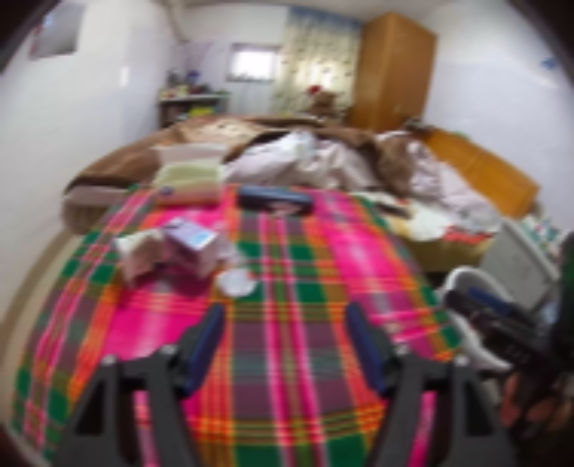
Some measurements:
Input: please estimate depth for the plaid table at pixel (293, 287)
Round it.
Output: approximately 11 inches
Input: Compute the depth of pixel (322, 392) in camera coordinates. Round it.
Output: approximately 7 inches
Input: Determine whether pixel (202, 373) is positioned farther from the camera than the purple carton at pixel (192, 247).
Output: no
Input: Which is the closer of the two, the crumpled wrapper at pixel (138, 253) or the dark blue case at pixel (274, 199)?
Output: the crumpled wrapper
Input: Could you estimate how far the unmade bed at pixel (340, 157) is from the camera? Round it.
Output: approximately 31 inches
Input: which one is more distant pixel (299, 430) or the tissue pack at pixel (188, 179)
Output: the tissue pack at pixel (188, 179)
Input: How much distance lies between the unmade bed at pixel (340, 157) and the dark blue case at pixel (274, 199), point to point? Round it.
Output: approximately 21 inches
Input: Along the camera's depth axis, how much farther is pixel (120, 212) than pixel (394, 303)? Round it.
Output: approximately 3 inches
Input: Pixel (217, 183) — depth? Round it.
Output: approximately 14 inches
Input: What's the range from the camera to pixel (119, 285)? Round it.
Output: approximately 9 inches
